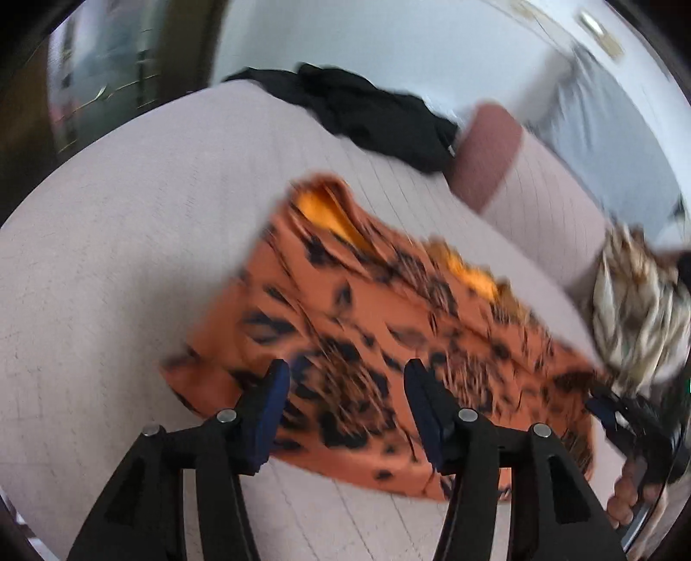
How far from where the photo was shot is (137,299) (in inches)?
5.92

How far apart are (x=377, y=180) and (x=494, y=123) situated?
0.341m

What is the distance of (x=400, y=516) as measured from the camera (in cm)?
13.8

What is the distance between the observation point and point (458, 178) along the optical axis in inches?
17.84

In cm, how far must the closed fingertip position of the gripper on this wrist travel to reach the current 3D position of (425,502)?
13.6

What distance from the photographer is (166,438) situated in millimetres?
63

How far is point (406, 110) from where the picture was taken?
36.0 cm

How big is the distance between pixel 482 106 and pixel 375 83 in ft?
1.042

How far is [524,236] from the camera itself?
45.6cm

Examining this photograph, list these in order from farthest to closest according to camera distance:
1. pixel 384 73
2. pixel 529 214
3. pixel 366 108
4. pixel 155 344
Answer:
1. pixel 384 73
2. pixel 529 214
3. pixel 366 108
4. pixel 155 344

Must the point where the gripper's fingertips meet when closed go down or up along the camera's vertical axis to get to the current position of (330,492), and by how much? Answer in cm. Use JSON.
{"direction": "down", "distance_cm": 8.9}

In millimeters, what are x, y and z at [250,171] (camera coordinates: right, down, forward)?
(-107, -142, 264)

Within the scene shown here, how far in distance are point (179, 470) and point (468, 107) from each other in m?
0.844

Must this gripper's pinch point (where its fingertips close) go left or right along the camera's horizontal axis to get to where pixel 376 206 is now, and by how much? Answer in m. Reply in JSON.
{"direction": "right", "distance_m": 0.040}

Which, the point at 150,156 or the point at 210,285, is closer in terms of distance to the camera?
the point at 210,285

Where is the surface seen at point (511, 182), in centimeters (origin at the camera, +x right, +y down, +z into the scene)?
(32.6, -22.4, 40.7)

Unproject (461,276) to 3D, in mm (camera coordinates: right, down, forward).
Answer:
(133, -24, 282)

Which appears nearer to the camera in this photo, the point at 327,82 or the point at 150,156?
the point at 150,156

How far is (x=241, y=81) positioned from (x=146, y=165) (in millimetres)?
362

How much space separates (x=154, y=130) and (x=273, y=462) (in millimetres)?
432

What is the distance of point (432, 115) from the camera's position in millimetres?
388

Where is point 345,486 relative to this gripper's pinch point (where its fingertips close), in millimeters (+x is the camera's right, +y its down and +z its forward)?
(1, 88, 10)

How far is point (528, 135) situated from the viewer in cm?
40.2

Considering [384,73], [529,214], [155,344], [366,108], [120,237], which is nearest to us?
[155,344]

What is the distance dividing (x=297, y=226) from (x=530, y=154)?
0.513 m

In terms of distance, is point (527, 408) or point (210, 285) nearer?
point (210, 285)

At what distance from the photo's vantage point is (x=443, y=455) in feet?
0.214
